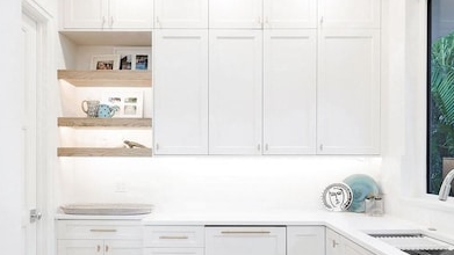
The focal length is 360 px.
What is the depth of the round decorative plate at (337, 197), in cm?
310.4
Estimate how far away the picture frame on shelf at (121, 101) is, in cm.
318.9
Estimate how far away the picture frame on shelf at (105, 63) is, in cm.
327.0
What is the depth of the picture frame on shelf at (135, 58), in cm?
323.2
